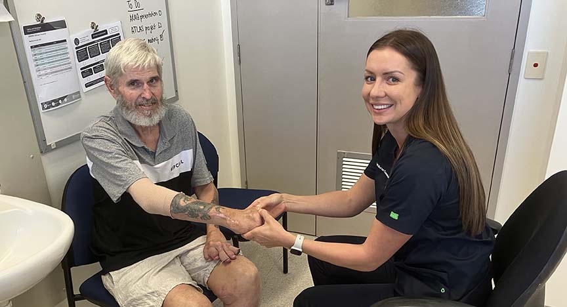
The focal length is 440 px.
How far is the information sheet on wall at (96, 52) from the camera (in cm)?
176.0
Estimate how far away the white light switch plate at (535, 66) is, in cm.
206.1
